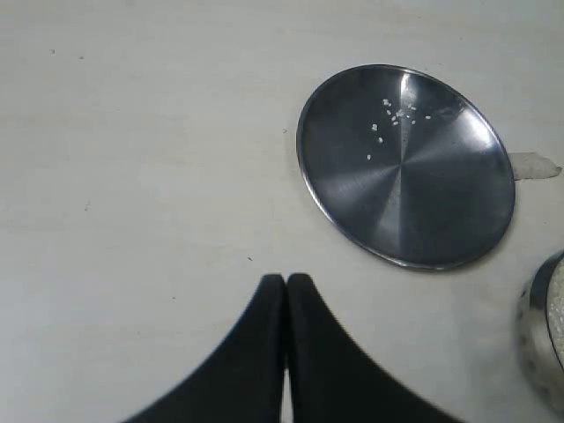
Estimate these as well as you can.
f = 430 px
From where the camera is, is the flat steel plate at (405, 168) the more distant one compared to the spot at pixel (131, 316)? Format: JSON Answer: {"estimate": true}
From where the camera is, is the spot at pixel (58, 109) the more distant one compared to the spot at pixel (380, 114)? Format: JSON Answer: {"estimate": false}
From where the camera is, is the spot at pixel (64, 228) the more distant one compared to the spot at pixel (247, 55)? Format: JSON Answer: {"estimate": false}
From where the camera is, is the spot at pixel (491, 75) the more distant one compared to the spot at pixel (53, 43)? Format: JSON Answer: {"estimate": true}
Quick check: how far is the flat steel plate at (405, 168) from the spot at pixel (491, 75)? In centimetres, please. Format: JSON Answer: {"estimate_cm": 17.6}
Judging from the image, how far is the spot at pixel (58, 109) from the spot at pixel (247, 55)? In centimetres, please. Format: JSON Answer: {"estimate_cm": 16.7}
